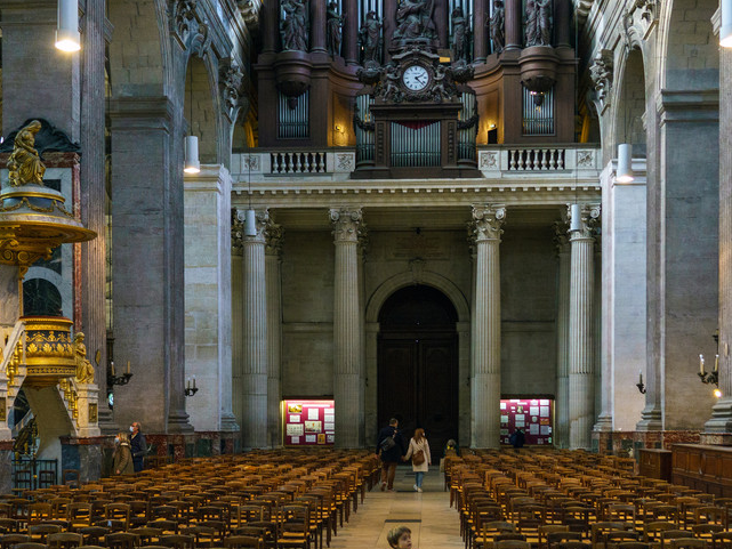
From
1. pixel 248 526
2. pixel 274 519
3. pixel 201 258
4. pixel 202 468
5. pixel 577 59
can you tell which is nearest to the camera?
pixel 248 526

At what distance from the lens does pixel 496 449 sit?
1699 inches

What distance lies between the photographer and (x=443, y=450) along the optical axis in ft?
162

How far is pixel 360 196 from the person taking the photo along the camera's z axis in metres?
44.3

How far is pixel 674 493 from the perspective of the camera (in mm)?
19148

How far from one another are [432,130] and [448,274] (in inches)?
282

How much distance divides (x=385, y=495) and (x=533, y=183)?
50.0ft

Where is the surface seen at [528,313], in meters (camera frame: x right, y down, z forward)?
(5.83, 1.40, 50.05)

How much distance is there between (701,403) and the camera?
30887 millimetres

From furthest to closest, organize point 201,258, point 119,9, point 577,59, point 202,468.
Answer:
point 577,59 > point 201,258 > point 119,9 > point 202,468

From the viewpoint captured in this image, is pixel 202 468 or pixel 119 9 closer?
pixel 202 468

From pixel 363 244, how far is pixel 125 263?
18259 millimetres

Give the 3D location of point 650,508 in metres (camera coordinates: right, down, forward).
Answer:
(3.29, 2.70, 16.12)

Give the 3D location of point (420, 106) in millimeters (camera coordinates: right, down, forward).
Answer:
(1761, -5392, 44630)

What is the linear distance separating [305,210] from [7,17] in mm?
22180

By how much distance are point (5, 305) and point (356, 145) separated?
75.7 ft

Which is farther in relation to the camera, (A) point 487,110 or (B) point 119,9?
(A) point 487,110

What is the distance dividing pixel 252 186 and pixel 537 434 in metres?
13.9

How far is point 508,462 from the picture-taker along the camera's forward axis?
98.6 feet

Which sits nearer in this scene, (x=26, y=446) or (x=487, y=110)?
(x=26, y=446)

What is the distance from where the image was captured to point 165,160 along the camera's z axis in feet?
103

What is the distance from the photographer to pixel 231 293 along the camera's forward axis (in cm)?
4245

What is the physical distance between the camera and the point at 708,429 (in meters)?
25.6
